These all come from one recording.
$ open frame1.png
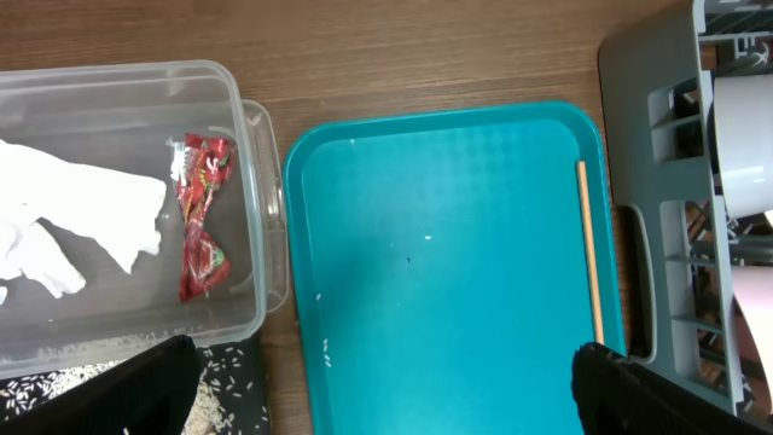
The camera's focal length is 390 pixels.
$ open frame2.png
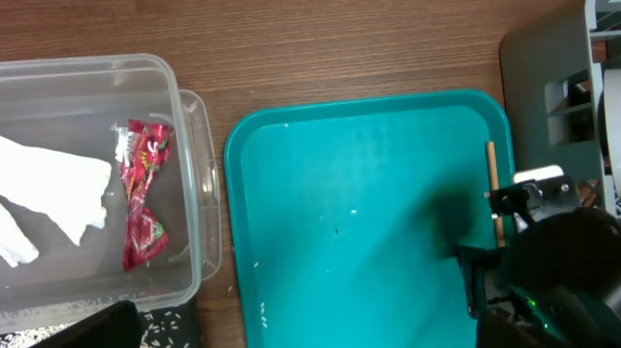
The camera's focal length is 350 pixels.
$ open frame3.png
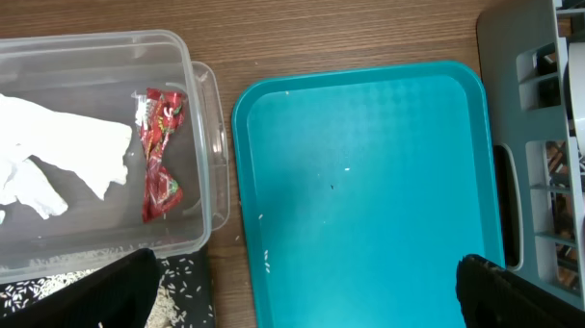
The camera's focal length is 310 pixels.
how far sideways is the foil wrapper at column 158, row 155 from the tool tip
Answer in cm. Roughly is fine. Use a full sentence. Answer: The off-center distance of the foil wrapper at column 158, row 155 from the gripper centerline is 15 centimetres left.
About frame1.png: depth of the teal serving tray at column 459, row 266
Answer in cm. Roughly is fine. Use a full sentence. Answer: The z-distance from the camera to the teal serving tray at column 459, row 266 is 37 centimetres.
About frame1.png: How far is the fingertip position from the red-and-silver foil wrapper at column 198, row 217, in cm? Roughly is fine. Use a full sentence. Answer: The separation between the fingertips and the red-and-silver foil wrapper at column 198, row 217 measures 26 centimetres.
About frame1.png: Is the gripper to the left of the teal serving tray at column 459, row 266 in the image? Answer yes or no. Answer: Yes
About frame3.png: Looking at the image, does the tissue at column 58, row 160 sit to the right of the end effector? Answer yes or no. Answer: No
